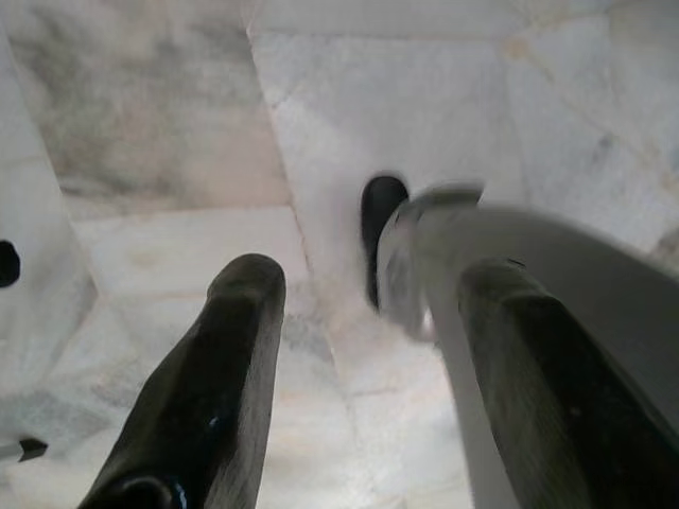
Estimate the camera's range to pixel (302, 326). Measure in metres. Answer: Looks like 0.617m.
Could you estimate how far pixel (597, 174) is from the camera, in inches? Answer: I'd estimate 23.8in.
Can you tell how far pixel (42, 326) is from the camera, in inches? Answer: About 24.1in.
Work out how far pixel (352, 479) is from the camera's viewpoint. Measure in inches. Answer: It's roughly 26.1in from the lens.
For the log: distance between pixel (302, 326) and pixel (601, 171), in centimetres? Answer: Best guess: 46.9cm.
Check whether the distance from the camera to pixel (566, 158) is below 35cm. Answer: no
